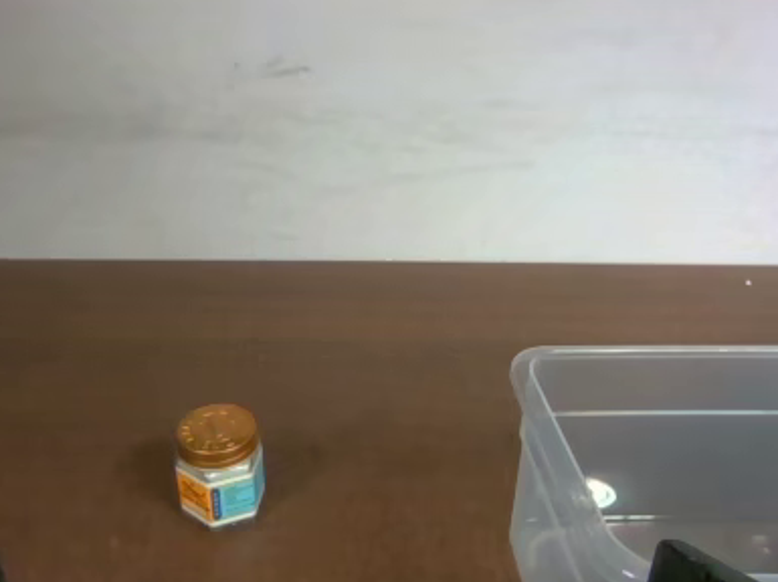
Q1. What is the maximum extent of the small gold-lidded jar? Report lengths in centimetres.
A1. 6.1 centimeters.

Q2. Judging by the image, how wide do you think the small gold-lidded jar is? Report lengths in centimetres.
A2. 4.2 centimeters.

